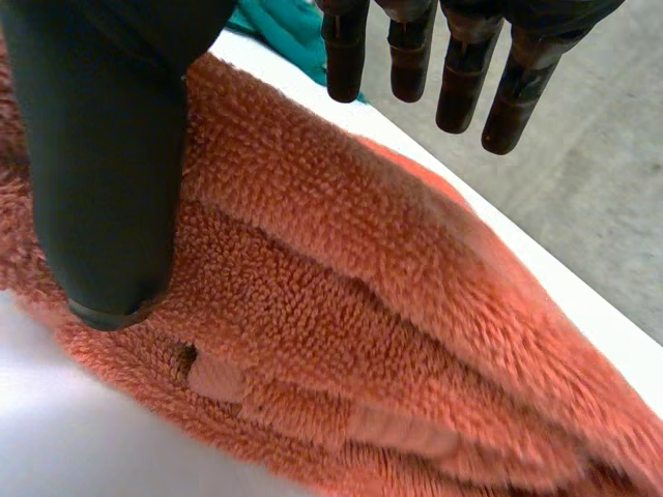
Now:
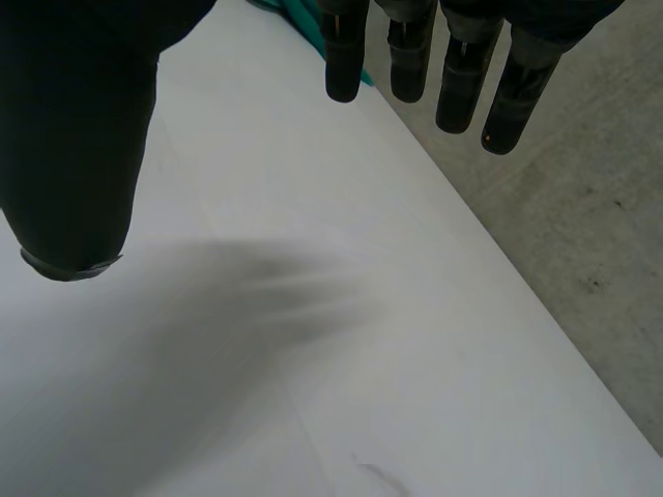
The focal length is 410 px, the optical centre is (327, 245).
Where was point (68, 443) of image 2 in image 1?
out of view
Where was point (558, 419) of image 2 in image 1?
out of view
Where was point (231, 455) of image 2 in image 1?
out of view
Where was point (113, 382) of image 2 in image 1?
out of view
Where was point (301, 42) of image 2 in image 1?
[281, 61]
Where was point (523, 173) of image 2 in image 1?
[564, 163]
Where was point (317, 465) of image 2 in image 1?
out of view
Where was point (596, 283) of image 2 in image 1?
out of view
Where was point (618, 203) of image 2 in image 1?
out of view
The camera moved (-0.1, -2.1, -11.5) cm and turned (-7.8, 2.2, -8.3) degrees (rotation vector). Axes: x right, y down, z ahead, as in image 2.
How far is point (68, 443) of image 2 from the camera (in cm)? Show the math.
In image 1: out of view, so can't triangulate
Estimated depth: about 14.4 cm
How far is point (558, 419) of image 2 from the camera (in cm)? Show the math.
In image 1: out of view, so can't triangulate
Estimated depth: about 40.7 cm
